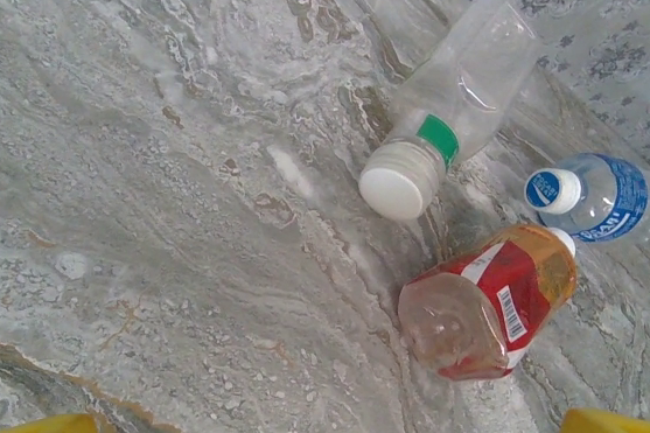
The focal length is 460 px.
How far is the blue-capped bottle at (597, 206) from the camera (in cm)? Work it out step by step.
Real size ~ 6.2 cm
Edges: (585, 241), (616, 158)
Size in pixels = sqrt((616 - 585)**2 + (241 - 158)**2) = 89 px
Distance = focal length * real size / size in pixels = 460 * 6.2 / 89 = 32.0 cm
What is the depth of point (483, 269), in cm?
21.5
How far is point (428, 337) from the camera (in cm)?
23.6
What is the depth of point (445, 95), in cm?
25.4
